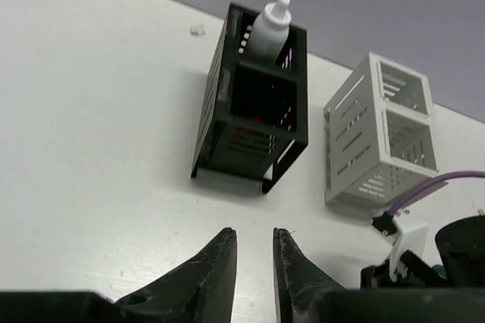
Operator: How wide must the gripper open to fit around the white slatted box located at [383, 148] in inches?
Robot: 6.3
